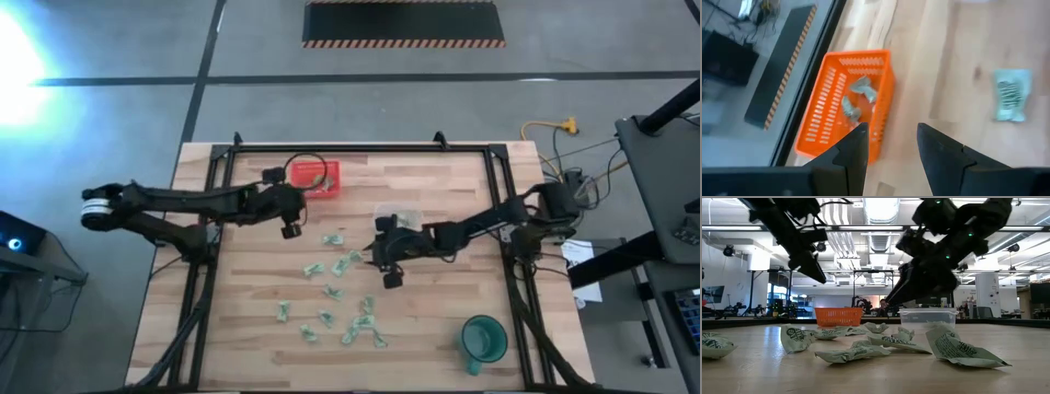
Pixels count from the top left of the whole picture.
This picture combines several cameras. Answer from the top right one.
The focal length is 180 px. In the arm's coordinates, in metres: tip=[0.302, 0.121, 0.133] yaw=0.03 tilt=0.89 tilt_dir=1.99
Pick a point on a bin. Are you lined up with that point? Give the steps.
Bin: at (859, 54)
Spot straight below the gripper: (930, 157)
Offset right in the picture ≈ -0.066 m
Offset up in the picture ≈ 0.131 m
Picture right, in the arm's axes = (cos(yaw), sin(yaw)) = (cos(0.03), sin(0.03)) = (1.000, 0.030)
Picture up, in the arm's axes = (-sin(yaw), cos(yaw)) = (-0.030, 1.000)
Move = offset right × picture right + offset up × picture up = -0.066 × (1.000, 0.030) + 0.131 × (-0.030, 1.000) = (-0.070, 0.129) m
Target = tip + move = (0.302, 0.121) + (-0.070, 0.129) = (0.232, 0.250) m
Length of the move = √((-0.070)² + 0.129²) = 0.147 m
Lined up (within 0.02 m)? 0.147 ≥ 0.02, so no
